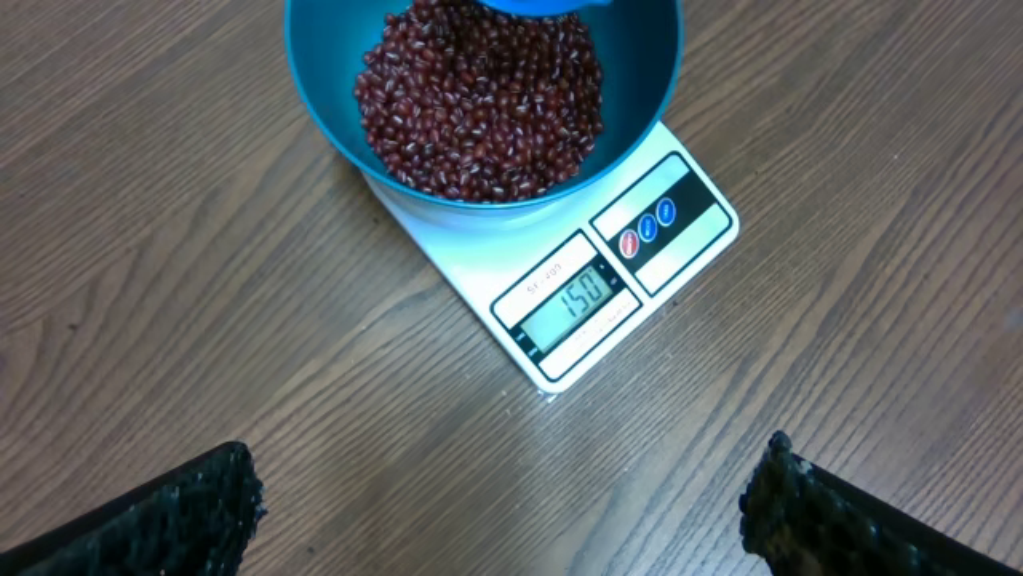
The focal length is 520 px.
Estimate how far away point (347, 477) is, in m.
0.281
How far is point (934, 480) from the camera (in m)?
0.297
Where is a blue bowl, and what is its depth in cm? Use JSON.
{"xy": [331, 26], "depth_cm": 24.1}
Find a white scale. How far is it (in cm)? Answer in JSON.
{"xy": [563, 272], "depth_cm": 28.5}
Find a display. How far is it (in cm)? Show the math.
Position in the image: (577, 301)
Endpoints: (532, 338), (603, 279)
Apparent size = sqrt((603 - 532)^2 + (338 - 279)^2) = 92 px
Real size ≈ 5.1 cm
Distance = focal length * real size / apparent size = 520 * 5.1 / 92 = 28.8 cm
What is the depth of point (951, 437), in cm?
30.1
